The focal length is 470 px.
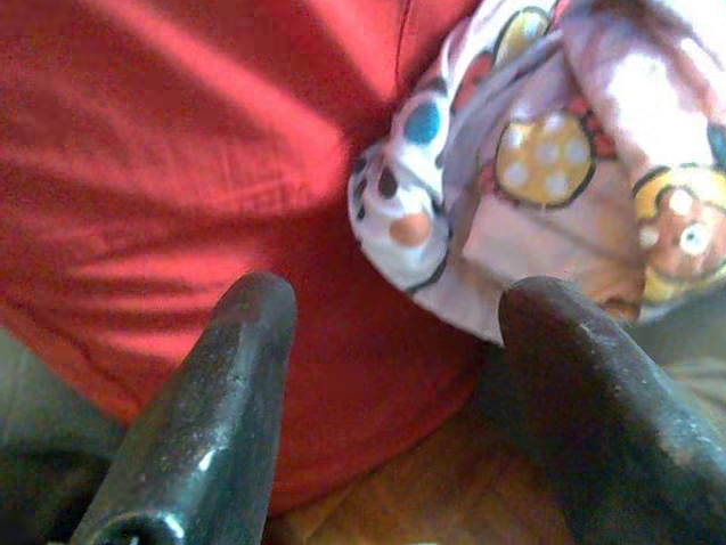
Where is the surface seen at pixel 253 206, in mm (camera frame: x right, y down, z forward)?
(-65, -39, 269)

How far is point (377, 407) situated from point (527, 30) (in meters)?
0.378

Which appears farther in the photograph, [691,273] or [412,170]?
[412,170]

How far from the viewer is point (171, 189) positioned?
0.227m

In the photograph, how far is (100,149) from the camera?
0.192 metres

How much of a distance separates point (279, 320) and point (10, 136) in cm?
15.8

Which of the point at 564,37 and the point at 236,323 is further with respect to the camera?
the point at 564,37

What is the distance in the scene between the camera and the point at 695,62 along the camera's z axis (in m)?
0.245

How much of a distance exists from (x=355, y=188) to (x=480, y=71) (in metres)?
0.113

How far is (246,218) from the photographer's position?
27.3 cm

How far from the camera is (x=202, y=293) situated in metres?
0.294

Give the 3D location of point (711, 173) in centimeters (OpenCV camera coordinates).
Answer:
(17.0, -4.8, 21.9)

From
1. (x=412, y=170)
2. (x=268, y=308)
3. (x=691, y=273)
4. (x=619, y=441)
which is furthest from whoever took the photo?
(x=412, y=170)

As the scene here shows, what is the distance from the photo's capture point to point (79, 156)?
19.0 cm

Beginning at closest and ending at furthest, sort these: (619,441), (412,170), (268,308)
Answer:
(619,441), (268,308), (412,170)

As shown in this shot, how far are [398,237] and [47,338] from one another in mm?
226

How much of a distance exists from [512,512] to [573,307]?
1.907ft

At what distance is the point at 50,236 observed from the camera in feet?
0.701

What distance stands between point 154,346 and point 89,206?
0.123 m

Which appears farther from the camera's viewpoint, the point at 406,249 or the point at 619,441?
the point at 406,249

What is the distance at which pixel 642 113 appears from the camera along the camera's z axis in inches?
9.48

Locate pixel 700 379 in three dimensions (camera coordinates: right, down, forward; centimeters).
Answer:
(21.5, 6.8, 28.7)

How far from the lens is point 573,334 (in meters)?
0.075
